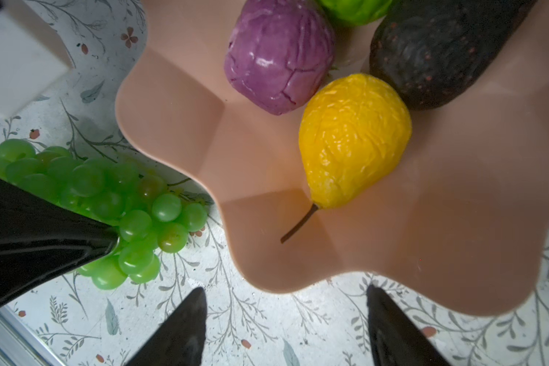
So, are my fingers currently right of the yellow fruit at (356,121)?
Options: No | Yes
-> No
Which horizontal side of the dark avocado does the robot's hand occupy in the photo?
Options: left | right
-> left
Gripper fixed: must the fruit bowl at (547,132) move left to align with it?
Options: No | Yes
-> Yes
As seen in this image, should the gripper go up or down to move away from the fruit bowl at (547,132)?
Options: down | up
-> down
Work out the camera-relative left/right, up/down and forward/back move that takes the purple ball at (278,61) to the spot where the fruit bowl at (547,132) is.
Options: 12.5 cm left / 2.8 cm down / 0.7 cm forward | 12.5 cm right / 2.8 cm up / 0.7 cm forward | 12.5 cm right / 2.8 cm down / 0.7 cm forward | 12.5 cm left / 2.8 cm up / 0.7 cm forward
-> 12.5 cm right / 2.8 cm down / 0.7 cm forward
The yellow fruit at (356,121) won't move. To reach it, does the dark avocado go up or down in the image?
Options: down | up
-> down
